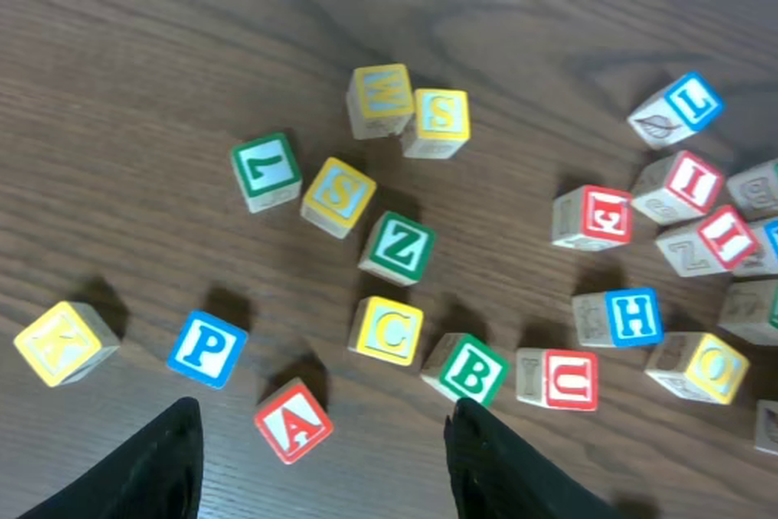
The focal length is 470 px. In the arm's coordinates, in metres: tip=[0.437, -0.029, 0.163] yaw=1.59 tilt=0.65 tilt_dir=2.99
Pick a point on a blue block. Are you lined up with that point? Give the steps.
Blue block: at (211, 339)
Spot straight below the gripper: (280, 376)
Error right in the picture ≈ -0.037 m
Error up in the picture ≈ 0.020 m
Picture right, in the arm's axes = (cos(yaw), sin(yaw)) = (cos(1.59), sin(1.59)) = (-0.019, 1.000)
Picture up, in the arm's axes = (-sin(yaw), cos(yaw)) = (-1.000, -0.019)
Move = error right * picture right + error up * picture up = -0.037 * (-0.019, 1.000) + 0.020 * (-1.000, -0.019) = (-0.019, -0.037) m
Target = tip + move = (0.437, -0.029) + (-0.019, -0.037) = (0.418, -0.066) m
Length of the move = sqrt((-0.019)^2 + (-0.037)^2) = 0.042 m
Lined up (within 0.02 m)? 0.042 >= 0.02, so no
